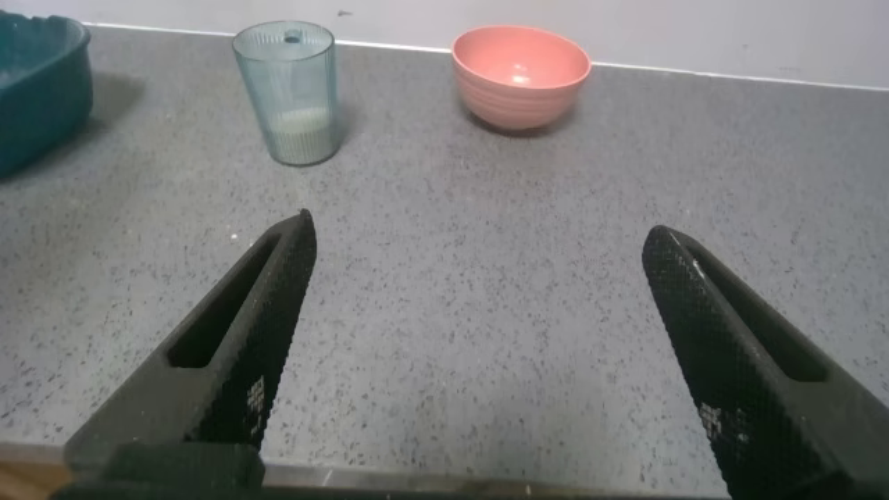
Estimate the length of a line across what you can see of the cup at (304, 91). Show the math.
Physical size: about 7.5 cm
Endpoints: (250, 99), (336, 87)
Size in pixels = sqrt((336 - 250)^2 + (99 - 87)^2) = 87 px
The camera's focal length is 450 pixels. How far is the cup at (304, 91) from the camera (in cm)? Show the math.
Distance from the camera = focal length * physical size / size in pixels = 450 * 7.5 / 87 = 38.8 cm
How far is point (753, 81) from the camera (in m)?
0.622
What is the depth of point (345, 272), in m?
0.350
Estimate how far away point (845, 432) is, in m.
0.064
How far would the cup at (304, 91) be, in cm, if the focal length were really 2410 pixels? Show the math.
Distance from the camera = focal length * physical size / size in pixels = 2410 * 7.5 / 87 = 207.8 cm
